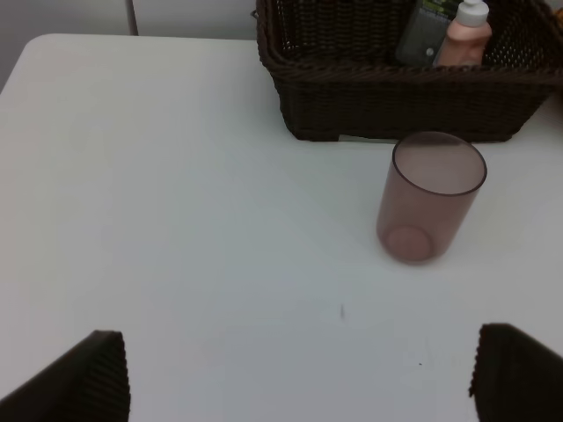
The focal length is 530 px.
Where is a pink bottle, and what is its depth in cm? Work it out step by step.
Position in the image: (470, 32)
Endpoints: (448, 29), (487, 41)
Size in pixels = √((487 - 448)² + (41 - 29)²) = 41 px
Actual size ≈ 4.0 cm
Distance = focal length · actual size / size in pixels = 530 · 4.0 / 41 = 51.7 cm
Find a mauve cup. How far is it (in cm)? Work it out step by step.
Position in the image: (436, 176)
Endpoints: (393, 256), (453, 136)
Size in pixels = √((453 - 393)² + (256 - 136)²) = 134 px
Actual size ≈ 10.6 cm
Distance = focal length · actual size / size in pixels = 530 · 10.6 / 134 = 41.9 cm
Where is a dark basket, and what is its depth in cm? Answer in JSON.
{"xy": [327, 50], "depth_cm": 63.3}
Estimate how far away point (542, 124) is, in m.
0.577
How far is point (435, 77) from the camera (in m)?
0.456
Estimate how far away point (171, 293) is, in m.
0.418
